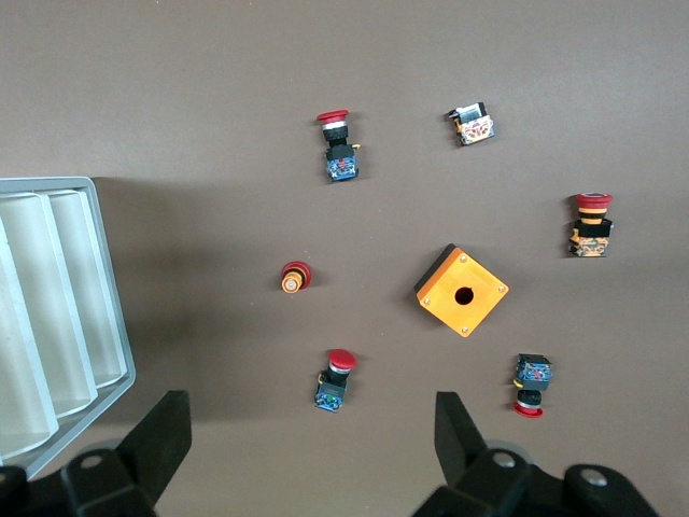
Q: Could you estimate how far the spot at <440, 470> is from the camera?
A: The spot at <440, 470> sits about 60.4 cm away.
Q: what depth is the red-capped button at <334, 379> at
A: Roughly 55.3 cm.
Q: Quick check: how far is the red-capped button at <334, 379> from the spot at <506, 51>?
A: Approximately 45.2 cm.
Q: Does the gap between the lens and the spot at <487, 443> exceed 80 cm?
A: No
